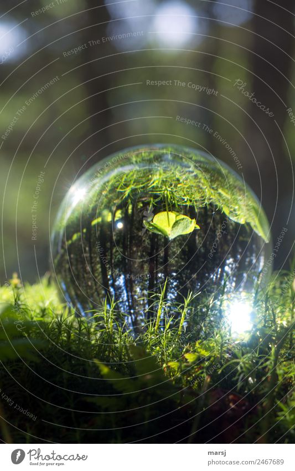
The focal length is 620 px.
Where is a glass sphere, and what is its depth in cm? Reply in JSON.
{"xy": [156, 231], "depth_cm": 22.3}
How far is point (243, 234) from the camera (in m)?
0.235
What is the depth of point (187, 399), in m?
0.194
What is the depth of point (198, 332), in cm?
21.7
